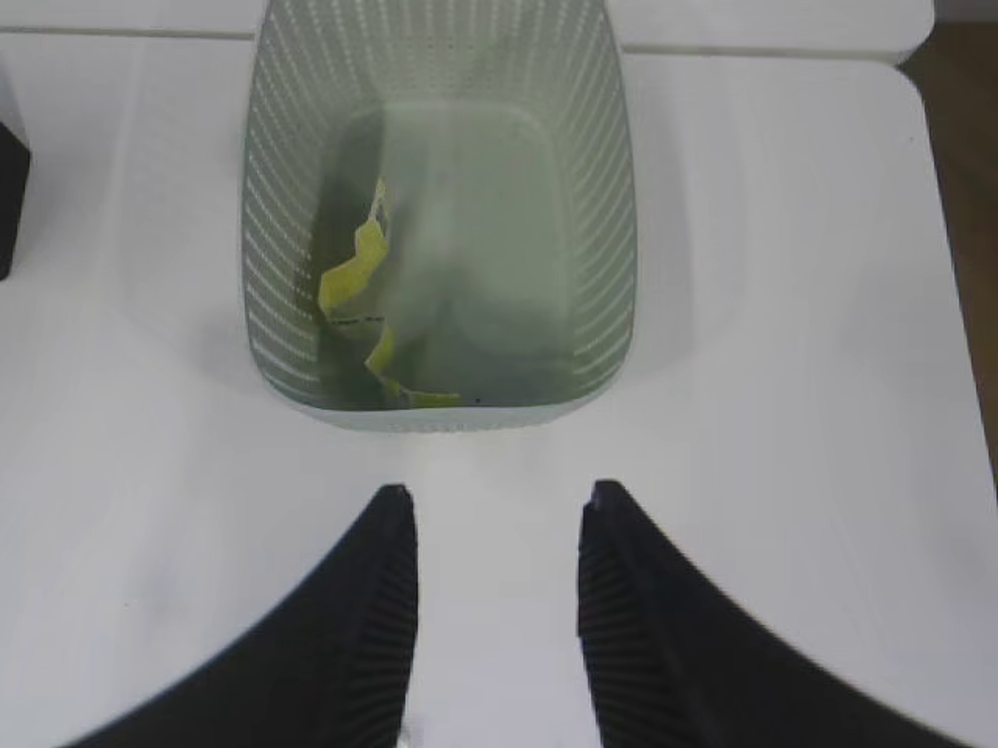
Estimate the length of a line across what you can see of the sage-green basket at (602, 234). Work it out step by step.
Actual size ~ 15.7 cm
Opposite edges: (242, 215), (635, 215)
Size in the image = 635 - 242 = 393 px
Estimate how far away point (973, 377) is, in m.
0.38
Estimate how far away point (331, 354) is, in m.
0.36
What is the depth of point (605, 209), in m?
0.34
